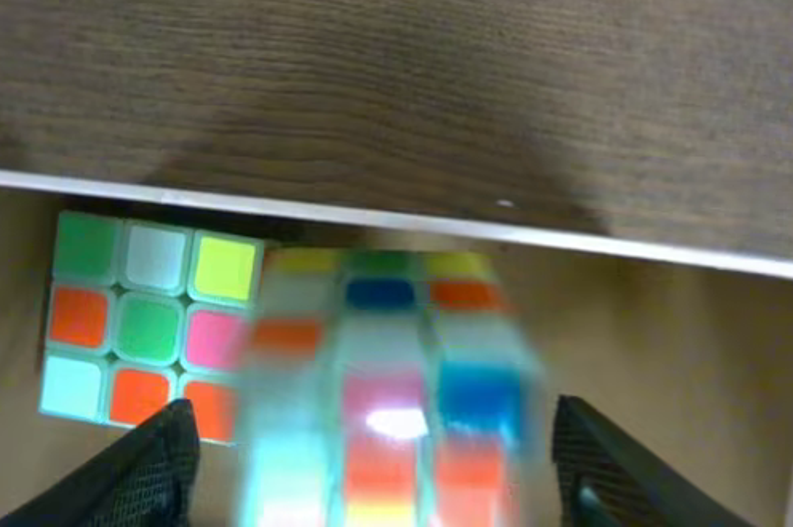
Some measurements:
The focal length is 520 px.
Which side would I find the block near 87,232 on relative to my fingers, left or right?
From what I can see, left.

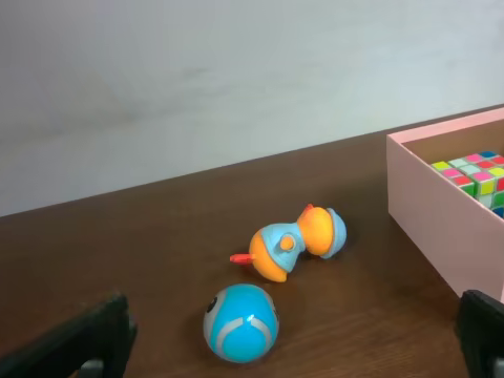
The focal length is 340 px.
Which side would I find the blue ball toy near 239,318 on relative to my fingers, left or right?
From what I can see, left.

